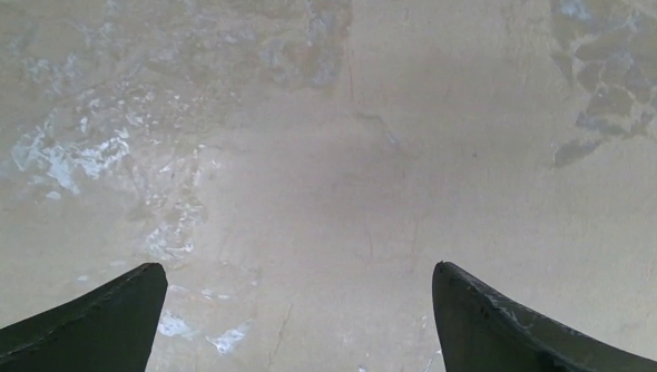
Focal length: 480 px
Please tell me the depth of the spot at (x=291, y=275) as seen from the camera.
About 0.299 m

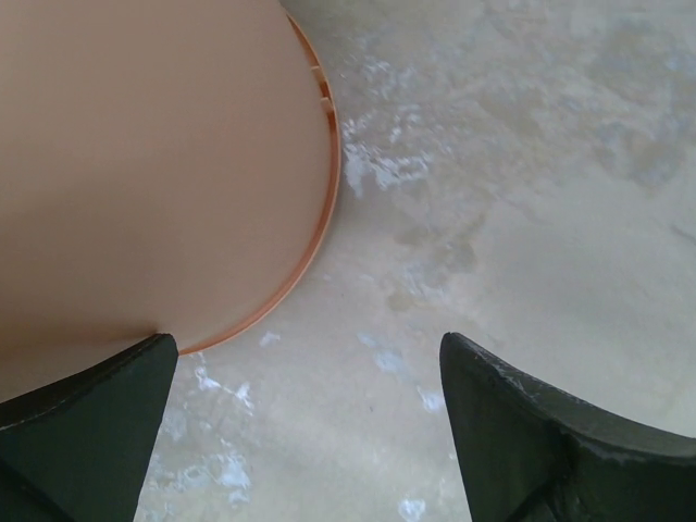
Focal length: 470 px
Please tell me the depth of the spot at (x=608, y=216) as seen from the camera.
About 0.266 m

